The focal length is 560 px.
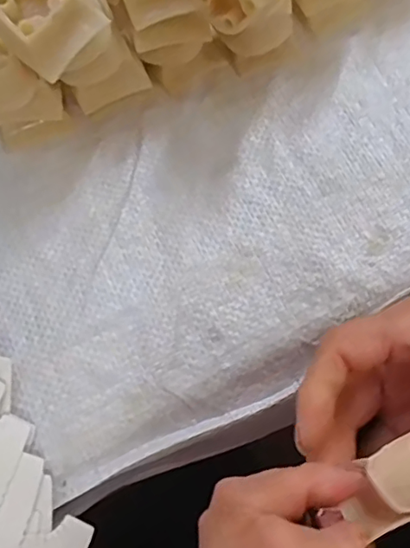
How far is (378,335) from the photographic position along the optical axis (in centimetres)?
19.9

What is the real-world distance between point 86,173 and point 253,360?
13.3cm

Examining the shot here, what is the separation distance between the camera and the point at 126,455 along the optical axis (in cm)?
25.2

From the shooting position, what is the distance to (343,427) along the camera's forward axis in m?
0.217

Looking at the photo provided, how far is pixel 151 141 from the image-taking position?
0.309 m

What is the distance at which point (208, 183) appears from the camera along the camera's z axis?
11.77 inches

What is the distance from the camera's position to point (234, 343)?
0.265 m

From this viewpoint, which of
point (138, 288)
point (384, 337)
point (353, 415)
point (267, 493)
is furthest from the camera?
point (138, 288)

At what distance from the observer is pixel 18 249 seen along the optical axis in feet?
0.955

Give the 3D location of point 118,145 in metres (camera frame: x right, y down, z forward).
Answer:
(-0.046, -0.068, 0.309)

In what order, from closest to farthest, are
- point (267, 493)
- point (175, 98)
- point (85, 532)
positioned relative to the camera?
point (267, 493), point (85, 532), point (175, 98)

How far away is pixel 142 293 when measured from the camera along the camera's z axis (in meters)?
0.274

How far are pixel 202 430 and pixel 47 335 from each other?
0.283ft

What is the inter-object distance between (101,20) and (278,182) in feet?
0.365

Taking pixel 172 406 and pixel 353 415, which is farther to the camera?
pixel 172 406

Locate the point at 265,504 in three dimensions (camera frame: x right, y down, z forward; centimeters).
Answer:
(1.9, 7.3, 17.3)

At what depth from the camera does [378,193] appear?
0.290 metres

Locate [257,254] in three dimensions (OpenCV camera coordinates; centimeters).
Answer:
(2.6, -1.0, 28.0)

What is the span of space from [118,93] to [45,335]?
13.1 cm

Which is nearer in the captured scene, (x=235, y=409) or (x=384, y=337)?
(x=384, y=337)

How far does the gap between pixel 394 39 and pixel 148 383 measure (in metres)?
0.238

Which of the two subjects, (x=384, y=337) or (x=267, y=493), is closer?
(x=267, y=493)

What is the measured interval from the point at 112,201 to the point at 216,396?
4.46 inches
